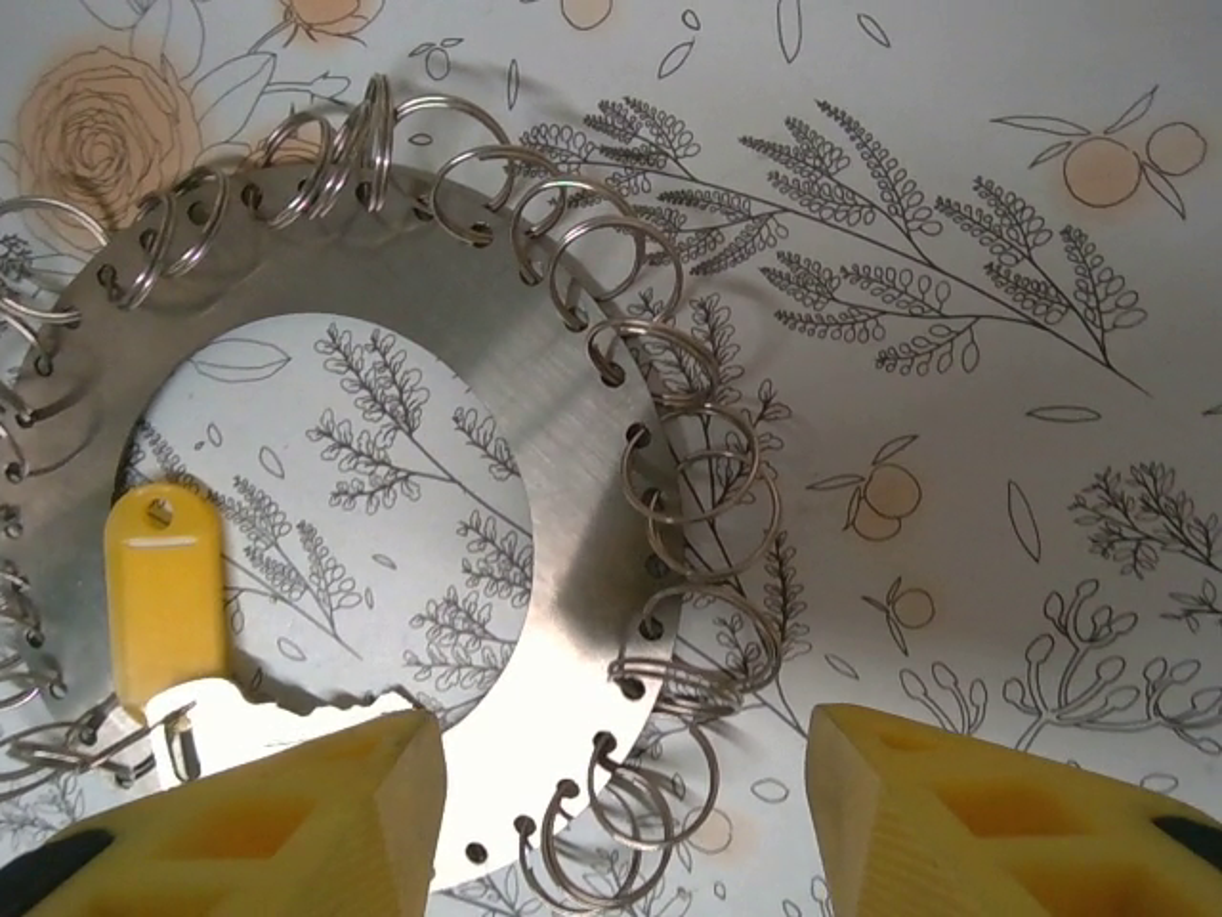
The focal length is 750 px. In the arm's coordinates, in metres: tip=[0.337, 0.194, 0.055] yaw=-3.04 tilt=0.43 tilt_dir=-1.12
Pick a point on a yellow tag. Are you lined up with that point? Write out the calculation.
Yellow tag: at (163, 530)
Going straight down, the gripper lands at: (658, 648)
Gap right in the picture ≈ -0.096 m
Gap up in the picture ≈ 0.022 m
Picture right, in the arm's axes = (cos(yaw), sin(yaw)) = (cos(-3.04), sin(-3.04)) = (-0.995, -0.101)
Picture up, in the arm's axes = (-sin(yaw), cos(yaw)) = (0.101, -0.995)
Move = gap right × picture right + gap up × picture up = -0.096 × (-0.995, -0.101) + 0.022 × (0.101, -0.995) = (0.098, -0.012) m
Goal = tip + move = (0.337, 0.194) + (0.098, -0.012) = (0.435, 0.182) m
Length of the move = √(0.098² + (-0.012)²) = 0.099 m
Lined up (within 0.02 m)? 0.099 ≥ 0.02, so no
